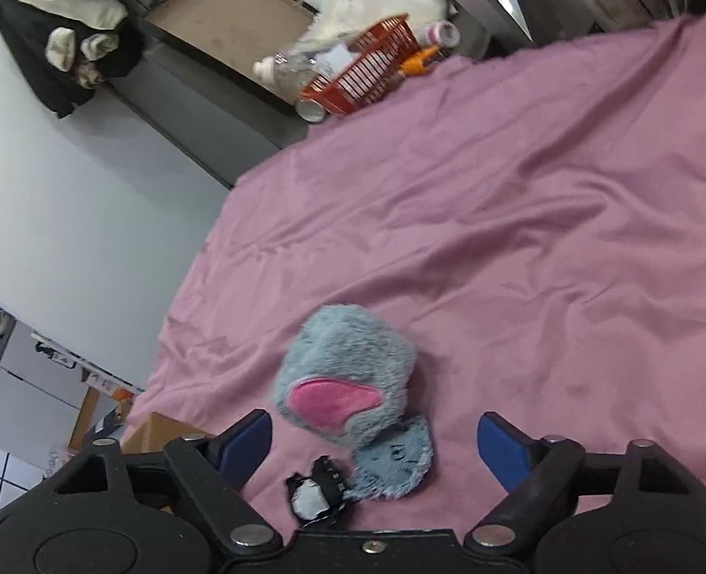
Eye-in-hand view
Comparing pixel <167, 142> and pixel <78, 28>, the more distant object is pixel <167, 142>.
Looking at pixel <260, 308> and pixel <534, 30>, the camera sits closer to pixel <260, 308>.
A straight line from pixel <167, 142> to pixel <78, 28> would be 68.0 cm long.
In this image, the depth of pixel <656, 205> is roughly 18.8 cm.
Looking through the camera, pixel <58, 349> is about 129.7 cm away.
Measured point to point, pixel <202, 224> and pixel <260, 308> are 127.1 cm apart.
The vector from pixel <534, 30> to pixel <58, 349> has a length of 178.1 cm.
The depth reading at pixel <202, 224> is 156.5 cm.
